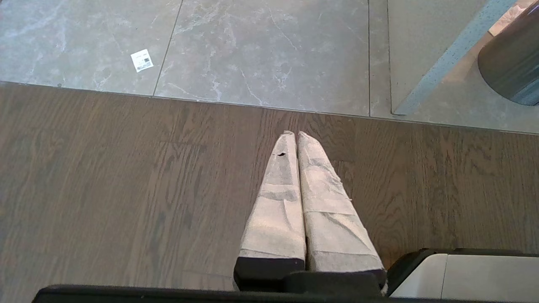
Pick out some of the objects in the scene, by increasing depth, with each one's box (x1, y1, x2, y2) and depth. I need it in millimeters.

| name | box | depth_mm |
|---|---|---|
| gray panel | [442, 255, 539, 302] | 398 |
| gray panel | [390, 254, 448, 299] | 401 |
| gray metal cylinder | [478, 1, 539, 106] | 726 |
| white paper label | [131, 49, 154, 73] | 843 |
| gray panel | [156, 0, 368, 116] | 844 |

